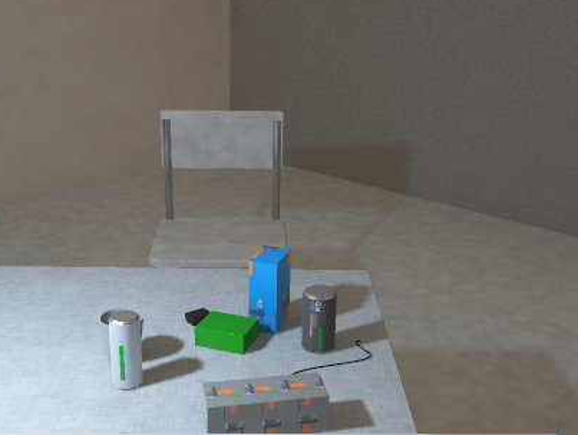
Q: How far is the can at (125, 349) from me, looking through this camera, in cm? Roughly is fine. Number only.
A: 129
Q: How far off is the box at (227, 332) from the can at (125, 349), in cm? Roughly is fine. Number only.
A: 23
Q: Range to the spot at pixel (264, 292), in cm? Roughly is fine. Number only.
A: 150
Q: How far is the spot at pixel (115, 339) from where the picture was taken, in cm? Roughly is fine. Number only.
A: 128
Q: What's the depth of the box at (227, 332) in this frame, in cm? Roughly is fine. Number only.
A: 144
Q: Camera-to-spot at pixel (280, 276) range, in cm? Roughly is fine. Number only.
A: 151
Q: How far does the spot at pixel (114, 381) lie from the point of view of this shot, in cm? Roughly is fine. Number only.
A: 132
